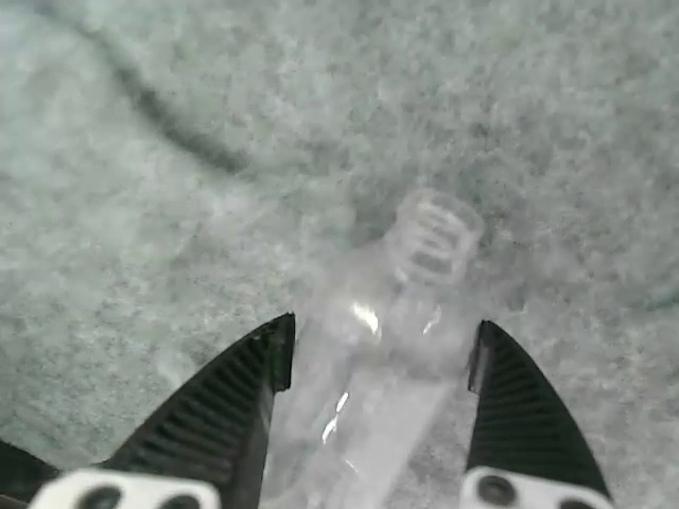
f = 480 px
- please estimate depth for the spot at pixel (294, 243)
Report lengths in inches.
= 5.3
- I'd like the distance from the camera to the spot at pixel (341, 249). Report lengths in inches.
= 5.3
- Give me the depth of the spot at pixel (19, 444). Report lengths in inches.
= 7.8
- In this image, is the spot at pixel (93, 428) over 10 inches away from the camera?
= nope
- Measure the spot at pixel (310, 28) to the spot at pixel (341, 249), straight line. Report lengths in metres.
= 0.057
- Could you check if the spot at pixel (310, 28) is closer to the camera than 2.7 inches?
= nope
